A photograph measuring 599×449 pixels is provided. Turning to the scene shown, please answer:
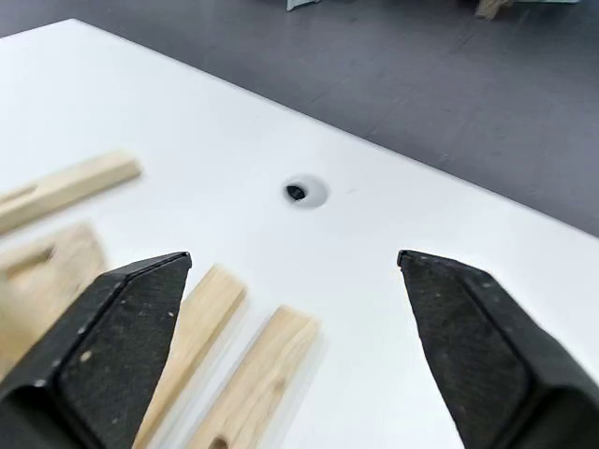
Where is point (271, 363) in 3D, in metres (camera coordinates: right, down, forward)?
(-0.018, 0.085, 0.198)

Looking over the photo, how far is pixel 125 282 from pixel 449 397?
8.3cm

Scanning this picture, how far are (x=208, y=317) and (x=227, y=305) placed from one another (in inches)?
0.66

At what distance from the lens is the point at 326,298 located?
0.258 m

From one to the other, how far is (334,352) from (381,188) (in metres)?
0.214

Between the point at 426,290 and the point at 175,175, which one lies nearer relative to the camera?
the point at 426,290

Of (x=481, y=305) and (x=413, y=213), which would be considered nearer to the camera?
(x=481, y=305)

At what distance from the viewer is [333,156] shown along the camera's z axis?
1.272ft

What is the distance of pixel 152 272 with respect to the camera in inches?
3.04

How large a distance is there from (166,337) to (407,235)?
0.283 m

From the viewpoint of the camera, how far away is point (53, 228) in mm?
281

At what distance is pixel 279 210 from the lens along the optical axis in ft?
1.063

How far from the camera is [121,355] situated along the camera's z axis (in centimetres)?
6.2

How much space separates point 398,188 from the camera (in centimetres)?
35.7

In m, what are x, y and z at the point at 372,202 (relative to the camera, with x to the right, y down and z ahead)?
(0.090, -0.047, 0.341)

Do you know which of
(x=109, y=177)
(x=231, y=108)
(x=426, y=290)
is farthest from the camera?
(x=231, y=108)

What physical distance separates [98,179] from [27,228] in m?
0.081

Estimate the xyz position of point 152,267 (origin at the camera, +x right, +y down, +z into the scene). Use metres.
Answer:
(-0.040, 0.007, 0.079)

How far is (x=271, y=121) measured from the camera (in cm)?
42.9

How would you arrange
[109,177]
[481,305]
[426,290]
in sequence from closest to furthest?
[481,305]
[426,290]
[109,177]

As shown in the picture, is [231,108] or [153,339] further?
[231,108]

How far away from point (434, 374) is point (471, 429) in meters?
0.016

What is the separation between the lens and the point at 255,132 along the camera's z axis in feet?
1.349
